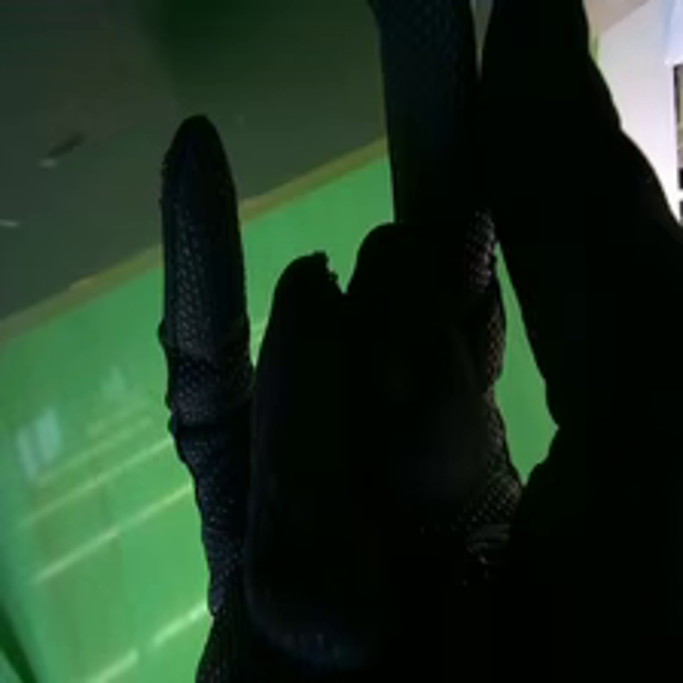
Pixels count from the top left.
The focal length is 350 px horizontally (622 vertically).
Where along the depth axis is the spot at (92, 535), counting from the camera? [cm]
77.8cm
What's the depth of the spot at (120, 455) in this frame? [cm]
77.6cm
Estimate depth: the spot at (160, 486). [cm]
80.0cm
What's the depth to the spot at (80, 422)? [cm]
75.1cm
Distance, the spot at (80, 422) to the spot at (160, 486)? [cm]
18.1cm
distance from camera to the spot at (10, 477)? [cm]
72.7cm
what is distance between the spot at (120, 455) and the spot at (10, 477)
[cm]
20.7cm
